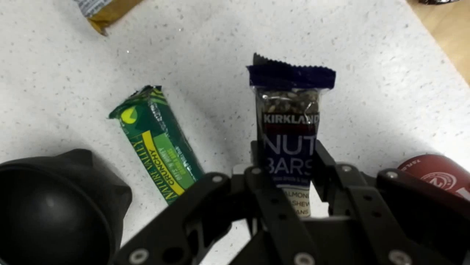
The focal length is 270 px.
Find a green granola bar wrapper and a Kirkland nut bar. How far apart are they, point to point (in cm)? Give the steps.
Green granola bar wrapper: pixel (144, 115), depth ~ 21.0 cm
Kirkland nut bar: pixel (288, 85), depth ~ 13.5 cm
Gap across the image ~ 9.9 cm
Depth gap = 21.0 - 13.5 = 7.5 cm
Distance = sqrt(gap across the image**2 + depth gap**2) = sqrt(9.9**2 + 7.5**2) = 12.4 cm
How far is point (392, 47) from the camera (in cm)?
19.5
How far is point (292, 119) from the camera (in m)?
0.14
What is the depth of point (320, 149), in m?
0.15
